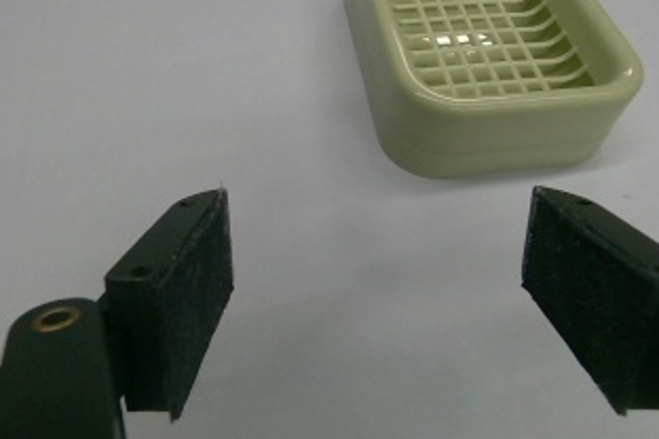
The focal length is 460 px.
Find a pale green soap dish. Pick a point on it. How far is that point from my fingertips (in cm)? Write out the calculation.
Where the fingertips would meet: at (370, 222), depth: about 11.4 cm
Pale green soap dish: at (501, 66), depth: about 17.1 cm
Ahead = object depth - fingertip depth = 17.1 - 11.4 = 5.7 cm
Right of the fingertips: about 5.4 cm
Down from the fingertips: about -5.5 cm
Total distance = sqrt(ahead^2 + right^2 + down^2) = sqrt(5.7^2 + 5.4^2 + (-5.5)^2) = 9.6 cm
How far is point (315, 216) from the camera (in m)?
0.152
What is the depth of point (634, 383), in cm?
7.0
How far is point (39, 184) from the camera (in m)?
0.156
